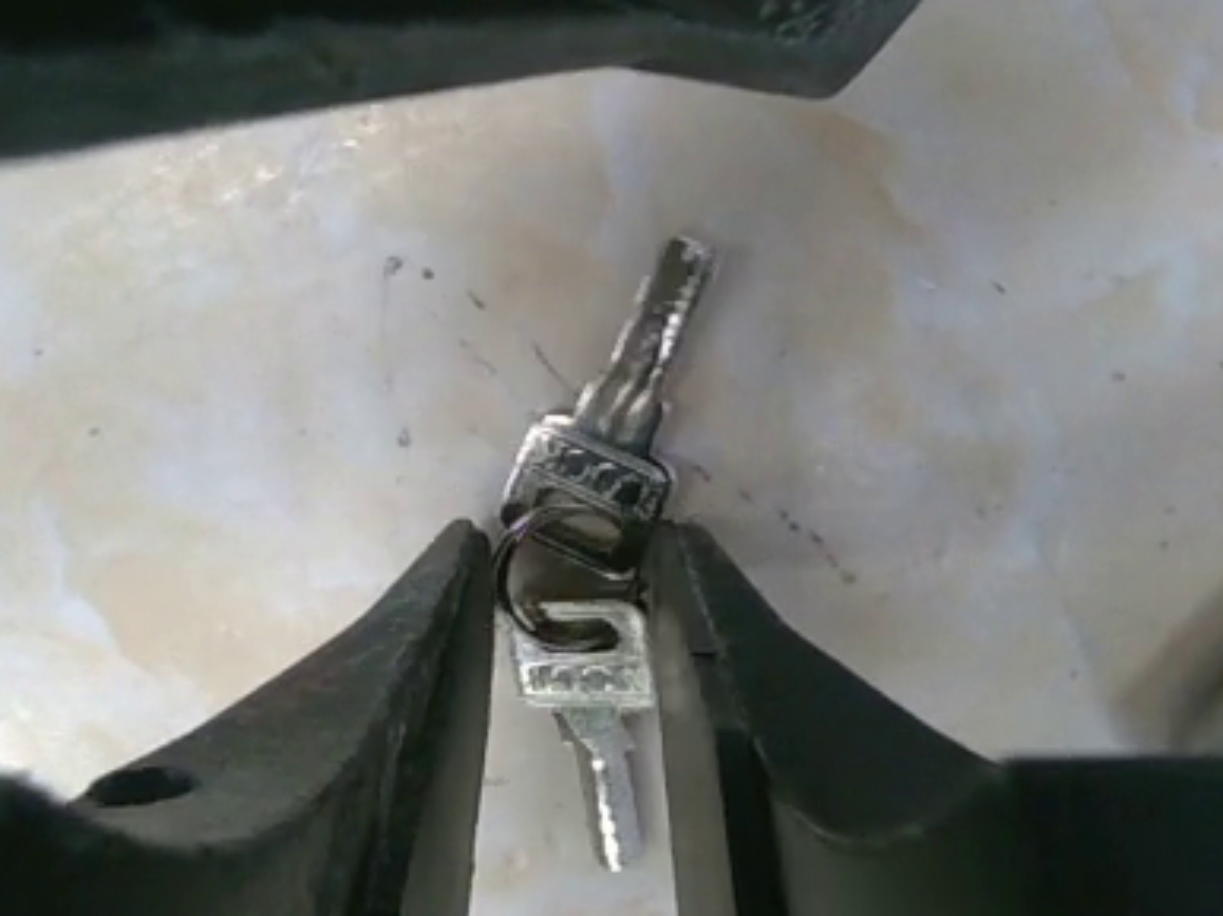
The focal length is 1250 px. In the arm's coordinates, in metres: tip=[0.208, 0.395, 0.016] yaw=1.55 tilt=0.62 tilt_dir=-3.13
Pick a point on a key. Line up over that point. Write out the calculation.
Key: pixel (587, 458)
Spot straight below the gripper: (580, 543)
Error right in the image ≈ 0.001 m
Error up in the image ≈ 0.010 m
Image right, in the arm's axes = (cos(yaw), sin(yaw)) = (cos(1.55), sin(1.55)) = (0.021, 1.000)
Image up, in the arm's axes = (-sin(yaw), cos(yaw)) = (-1.000, 0.021)
Move = error right · image right + error up · image up = 0.001 · (0.021, 1.000) + 0.010 · (-1.000, 0.021) = (-0.010, 0.001) m
New position = tip + move = (0.208, 0.395) + (-0.010, 0.001) = (0.198, 0.396) m
Length of the move = √((-0.010)² + 0.001²) = 0.010 m
Lined up to begin with (within 0.02 m)? 0.010 < 0.02, so yes
